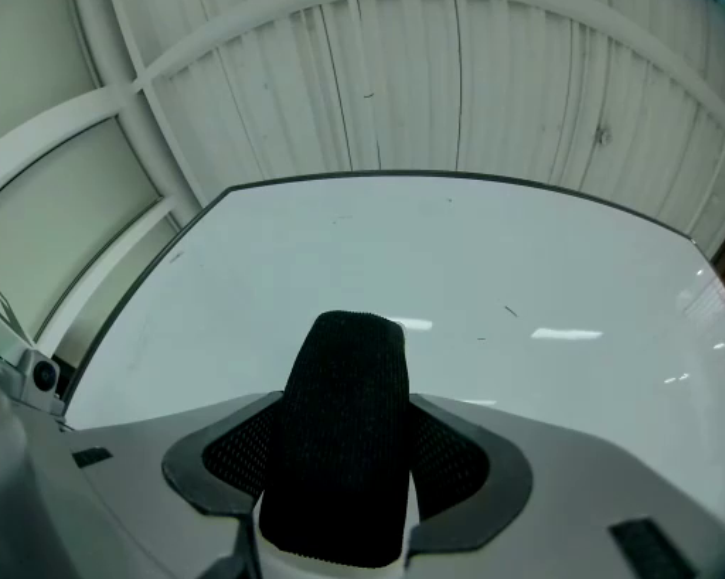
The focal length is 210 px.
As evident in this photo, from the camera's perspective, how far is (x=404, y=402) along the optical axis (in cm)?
10.3

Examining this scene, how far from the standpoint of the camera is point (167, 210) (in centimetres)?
99.2

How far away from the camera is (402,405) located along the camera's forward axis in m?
0.103

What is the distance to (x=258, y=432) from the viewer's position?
0.256 feet

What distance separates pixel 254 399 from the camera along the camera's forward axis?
3.59 inches

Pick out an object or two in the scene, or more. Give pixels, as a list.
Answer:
- whiteboard [526, 295]
- eraser [341, 408]

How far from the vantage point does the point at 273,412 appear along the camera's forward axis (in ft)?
0.305

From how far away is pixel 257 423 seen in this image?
78 millimetres

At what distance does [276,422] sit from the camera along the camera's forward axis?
92 millimetres
